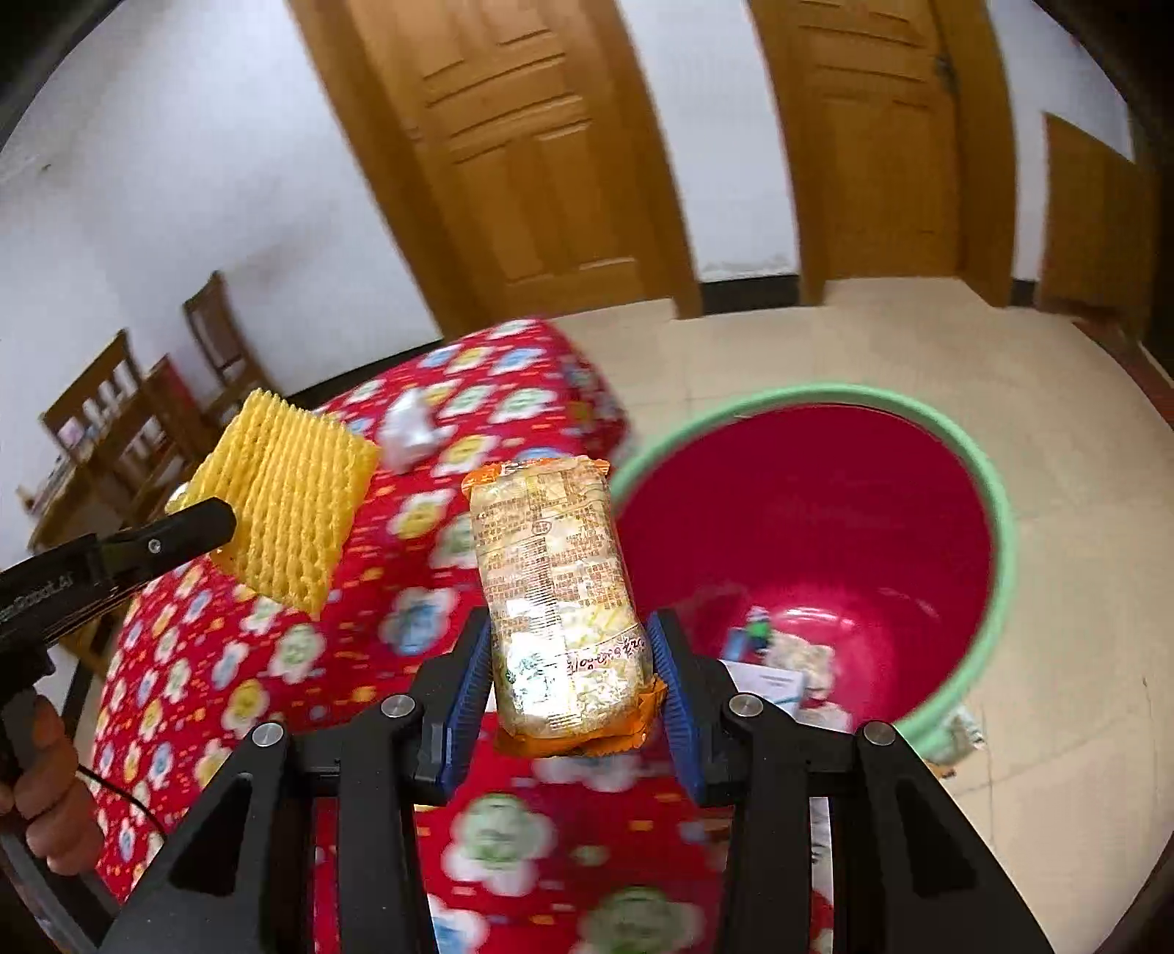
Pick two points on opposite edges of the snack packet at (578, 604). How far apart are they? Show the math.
True span ~ 3.6 cm
Endpoints: (490, 617), (630, 598)
Apparent span = sqrt((630 - 490)**2 + (617 - 598)**2) = 141 px
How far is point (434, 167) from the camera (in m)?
1.29
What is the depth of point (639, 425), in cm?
116.2
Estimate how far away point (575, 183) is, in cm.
131.0
